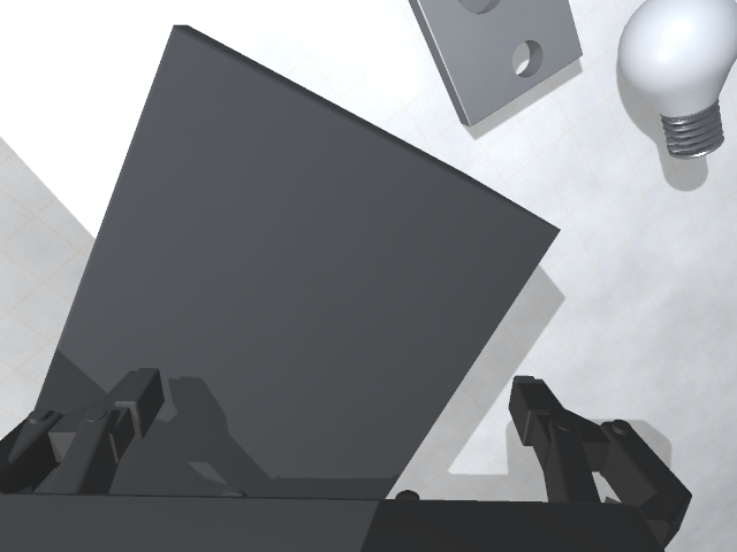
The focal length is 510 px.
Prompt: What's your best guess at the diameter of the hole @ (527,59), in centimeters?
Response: 1.6 cm

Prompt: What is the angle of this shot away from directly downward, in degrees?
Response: 30 degrees

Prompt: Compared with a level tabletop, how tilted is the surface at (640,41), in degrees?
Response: 81 degrees

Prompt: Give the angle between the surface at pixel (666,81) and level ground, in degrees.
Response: 56 degrees

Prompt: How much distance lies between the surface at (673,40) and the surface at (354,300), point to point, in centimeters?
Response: 18.2 cm

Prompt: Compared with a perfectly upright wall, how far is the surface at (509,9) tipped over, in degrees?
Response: 90 degrees

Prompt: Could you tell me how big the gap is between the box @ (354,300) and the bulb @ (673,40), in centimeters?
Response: 8.6 cm

